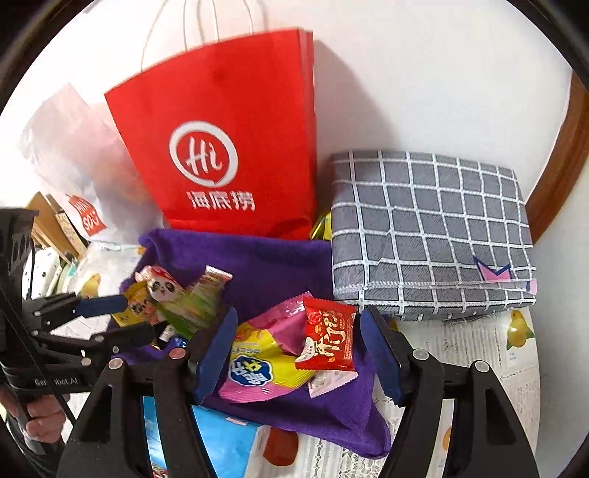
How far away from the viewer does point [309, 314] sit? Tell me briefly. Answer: The distance between the lens and point [309, 314] is 19.3 cm.
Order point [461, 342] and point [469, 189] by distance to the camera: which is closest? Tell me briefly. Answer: In the comparison between point [461, 342] and point [469, 189], the closer to the camera is point [461, 342].
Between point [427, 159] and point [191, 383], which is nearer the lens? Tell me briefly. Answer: From the camera's viewpoint, the closer of point [191, 383] and point [427, 159] is point [191, 383].
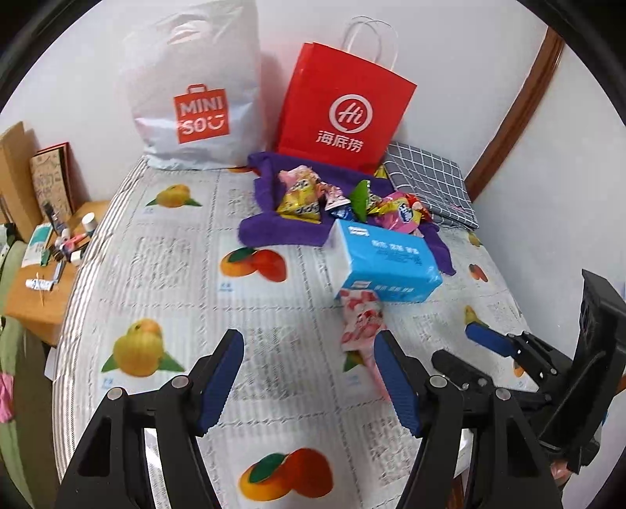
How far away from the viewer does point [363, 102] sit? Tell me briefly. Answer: The distance between the lens and point [363, 102] is 35.7 cm.
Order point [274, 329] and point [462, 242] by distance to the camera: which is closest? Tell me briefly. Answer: In the comparison between point [274, 329] and point [462, 242], the closer to the camera is point [274, 329].
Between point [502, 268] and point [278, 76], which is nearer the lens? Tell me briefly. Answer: From the camera's viewpoint, the closer of point [278, 76] and point [502, 268] is point [278, 76].
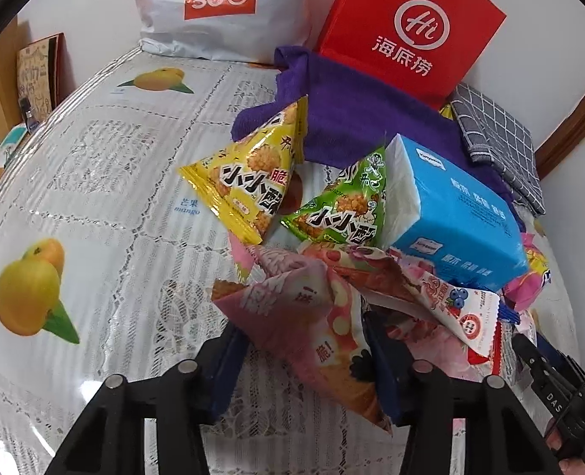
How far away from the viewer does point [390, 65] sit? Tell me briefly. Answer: The distance between the lens and point [390, 65] is 30.3 cm.
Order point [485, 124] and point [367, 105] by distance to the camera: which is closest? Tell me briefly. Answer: In the comparison between point [485, 124] and point [367, 105], the closer to the camera is point [367, 105].
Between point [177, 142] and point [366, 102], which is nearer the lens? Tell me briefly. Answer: From the camera's viewpoint, the closer of point [366, 102] and point [177, 142] is point [177, 142].
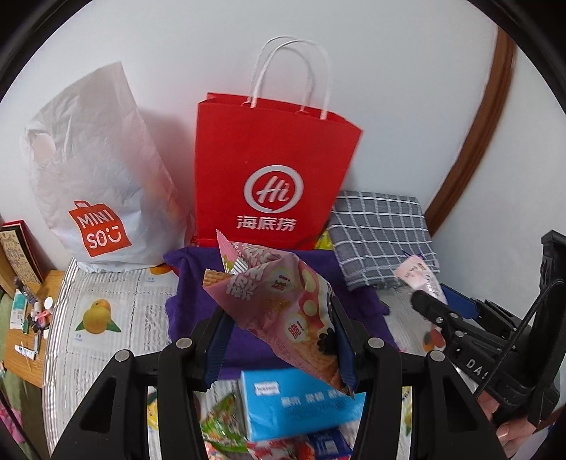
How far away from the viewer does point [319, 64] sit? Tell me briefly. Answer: The distance between the lens and point [319, 64] is 26.1 cm.
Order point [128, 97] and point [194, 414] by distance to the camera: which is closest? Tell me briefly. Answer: In the comparison between point [128, 97] and point [194, 414], the closer to the camera is point [194, 414].
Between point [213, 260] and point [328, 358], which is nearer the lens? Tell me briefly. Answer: From the camera's viewpoint, the closer of point [328, 358] and point [213, 260] is point [328, 358].
